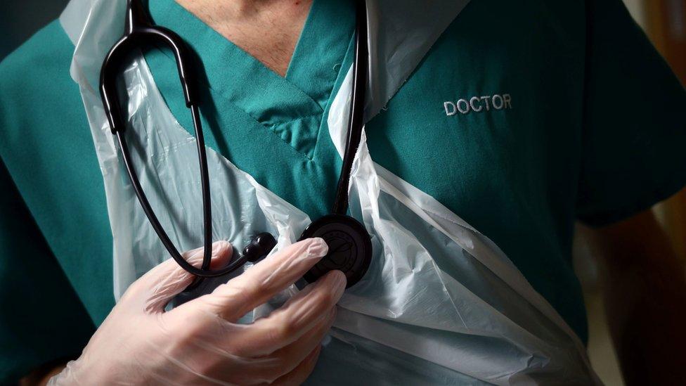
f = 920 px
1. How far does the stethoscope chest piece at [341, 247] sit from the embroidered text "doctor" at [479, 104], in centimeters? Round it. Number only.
13
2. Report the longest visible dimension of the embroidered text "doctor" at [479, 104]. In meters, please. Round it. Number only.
0.04
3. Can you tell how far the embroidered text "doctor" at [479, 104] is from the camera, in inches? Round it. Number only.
24
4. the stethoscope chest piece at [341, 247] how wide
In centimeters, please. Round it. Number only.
5
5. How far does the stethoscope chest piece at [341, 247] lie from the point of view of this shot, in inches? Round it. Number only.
23
